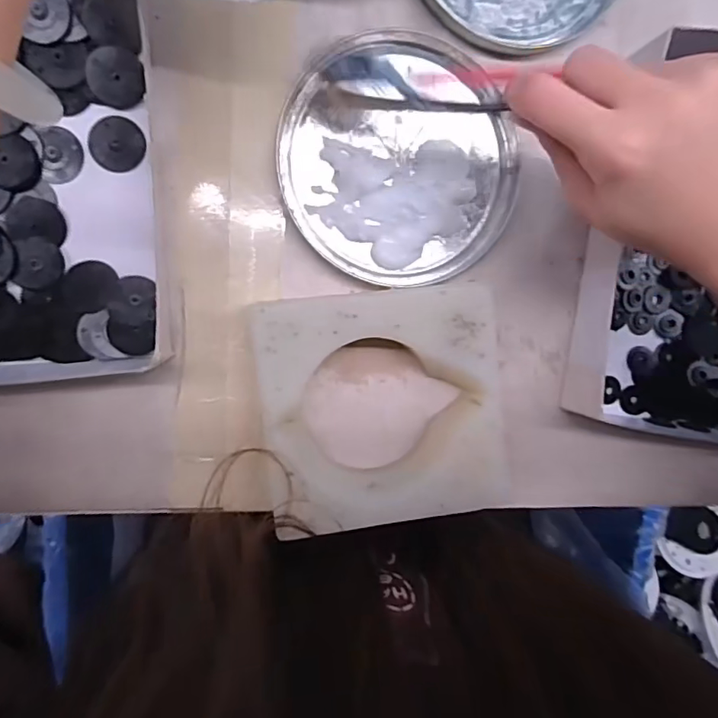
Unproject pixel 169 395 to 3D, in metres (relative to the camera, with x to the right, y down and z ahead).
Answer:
(-0.101, 0.020, 0.275)

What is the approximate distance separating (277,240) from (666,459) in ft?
0.910

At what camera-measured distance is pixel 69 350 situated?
26.0cm

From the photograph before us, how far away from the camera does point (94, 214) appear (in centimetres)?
26.1

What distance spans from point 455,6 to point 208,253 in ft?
0.615

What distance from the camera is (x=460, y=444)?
27.2 centimetres

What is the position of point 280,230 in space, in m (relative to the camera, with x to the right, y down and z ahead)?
(-0.042, -0.069, 0.276)

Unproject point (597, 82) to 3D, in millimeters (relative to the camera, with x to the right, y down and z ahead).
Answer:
(88, -102, 191)

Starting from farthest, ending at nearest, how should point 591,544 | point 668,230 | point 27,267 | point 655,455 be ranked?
1. point 591,544
2. point 655,455
3. point 27,267
4. point 668,230

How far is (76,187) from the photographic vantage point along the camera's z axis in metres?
0.258

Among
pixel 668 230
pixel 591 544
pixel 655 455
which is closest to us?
pixel 668 230

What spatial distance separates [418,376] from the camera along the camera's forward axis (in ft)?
0.967

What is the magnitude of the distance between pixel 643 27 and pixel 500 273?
0.534 ft

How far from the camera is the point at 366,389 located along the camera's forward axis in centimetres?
29.3

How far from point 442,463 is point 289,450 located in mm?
81

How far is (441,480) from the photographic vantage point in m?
0.273

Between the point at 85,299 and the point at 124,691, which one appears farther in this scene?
the point at 85,299

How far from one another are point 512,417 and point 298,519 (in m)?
0.135

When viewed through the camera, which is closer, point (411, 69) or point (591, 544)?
point (411, 69)

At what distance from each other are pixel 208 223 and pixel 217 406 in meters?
0.097

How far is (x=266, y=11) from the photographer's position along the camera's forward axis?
0.866ft

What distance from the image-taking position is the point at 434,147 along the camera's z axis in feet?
0.930
